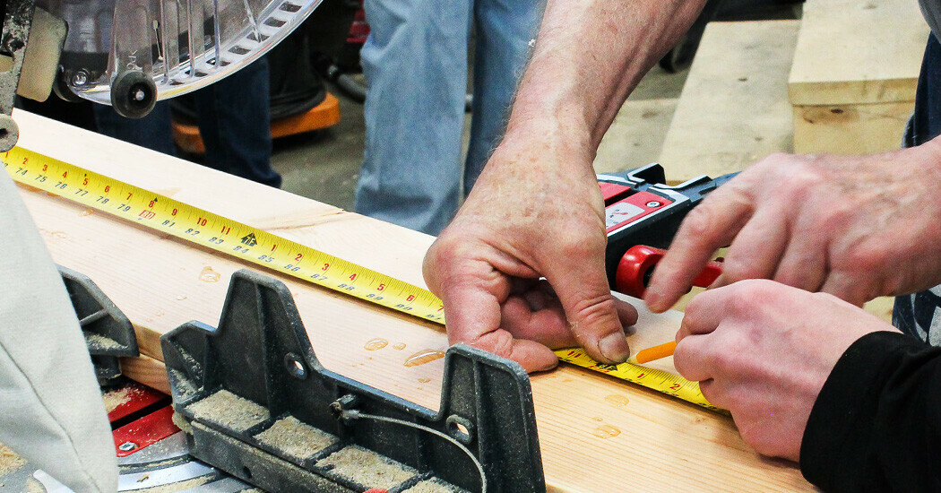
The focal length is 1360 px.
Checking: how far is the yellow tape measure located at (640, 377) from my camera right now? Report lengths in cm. 92.4
